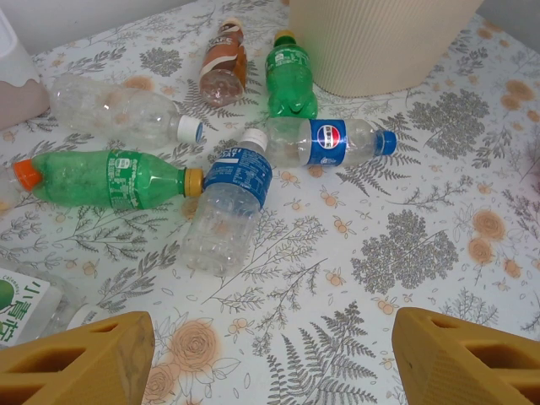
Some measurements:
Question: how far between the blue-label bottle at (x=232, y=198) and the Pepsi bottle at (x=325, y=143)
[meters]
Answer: Roughly 0.129 meters in a straight line.

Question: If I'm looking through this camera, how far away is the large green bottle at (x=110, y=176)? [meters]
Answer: Depth: 0.315 meters.

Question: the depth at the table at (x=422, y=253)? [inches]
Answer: Roughly 14.7 inches from the viewpoint.

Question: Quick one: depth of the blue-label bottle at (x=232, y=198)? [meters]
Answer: The blue-label bottle at (x=232, y=198) sits about 0.311 meters away.

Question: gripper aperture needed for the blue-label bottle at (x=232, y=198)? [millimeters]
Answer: Close to 57 millimeters.

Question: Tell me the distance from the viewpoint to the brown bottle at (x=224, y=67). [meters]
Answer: 0.392 meters from the camera.

